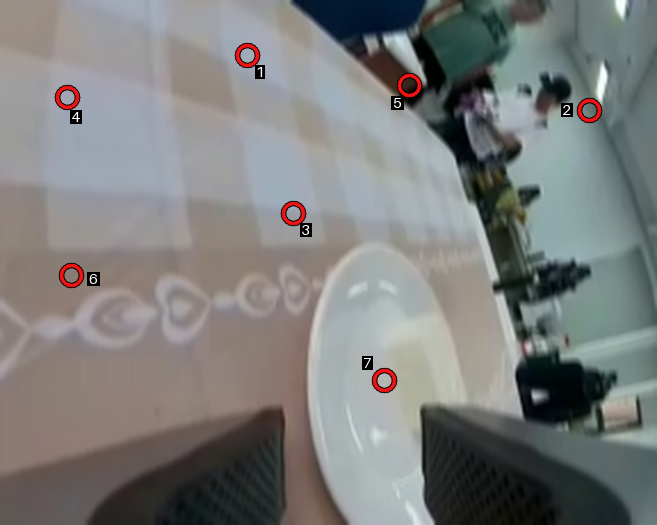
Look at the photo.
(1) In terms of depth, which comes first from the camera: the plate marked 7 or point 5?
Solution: plate marked 7
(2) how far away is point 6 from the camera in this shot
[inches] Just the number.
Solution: 2.8
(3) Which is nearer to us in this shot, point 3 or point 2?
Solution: point 3
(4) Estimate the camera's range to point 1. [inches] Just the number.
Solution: 5.7
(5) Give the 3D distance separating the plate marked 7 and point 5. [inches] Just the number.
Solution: 63.3
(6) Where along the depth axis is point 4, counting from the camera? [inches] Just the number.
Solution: 3.0
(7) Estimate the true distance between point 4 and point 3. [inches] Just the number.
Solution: 3.7
